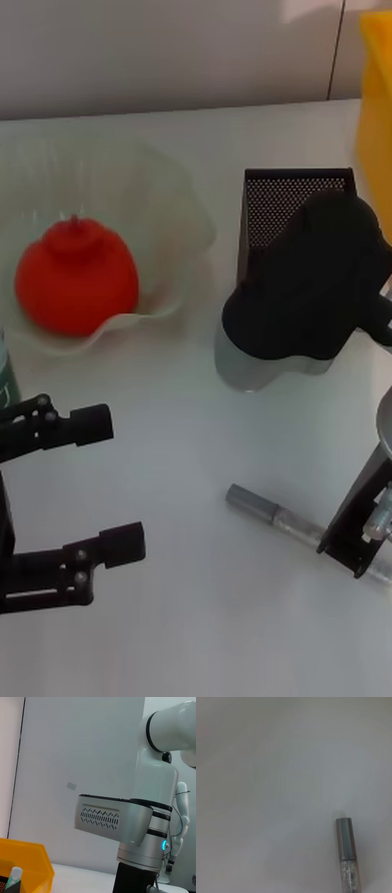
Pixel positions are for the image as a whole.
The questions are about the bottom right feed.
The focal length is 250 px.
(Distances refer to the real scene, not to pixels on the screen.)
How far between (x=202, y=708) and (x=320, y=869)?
0.587 feet

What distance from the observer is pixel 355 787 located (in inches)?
8.30

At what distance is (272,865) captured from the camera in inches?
7.83

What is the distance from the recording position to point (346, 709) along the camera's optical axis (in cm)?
22.7

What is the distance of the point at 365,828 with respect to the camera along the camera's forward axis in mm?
203

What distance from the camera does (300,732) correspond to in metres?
0.224

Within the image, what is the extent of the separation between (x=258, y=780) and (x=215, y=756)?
0.045 metres

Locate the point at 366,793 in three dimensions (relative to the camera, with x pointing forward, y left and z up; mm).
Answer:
(209, -61, 1)

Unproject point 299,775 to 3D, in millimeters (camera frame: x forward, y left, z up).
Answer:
(214, -5, 17)

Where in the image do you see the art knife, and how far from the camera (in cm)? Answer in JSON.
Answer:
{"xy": [345, 840], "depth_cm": 19.2}

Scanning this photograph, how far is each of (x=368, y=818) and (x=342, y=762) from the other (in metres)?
0.053

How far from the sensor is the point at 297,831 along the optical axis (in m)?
0.204

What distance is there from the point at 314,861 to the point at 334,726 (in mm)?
120

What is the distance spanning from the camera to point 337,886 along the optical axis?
0.625ft

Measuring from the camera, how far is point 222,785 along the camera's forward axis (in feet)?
0.706
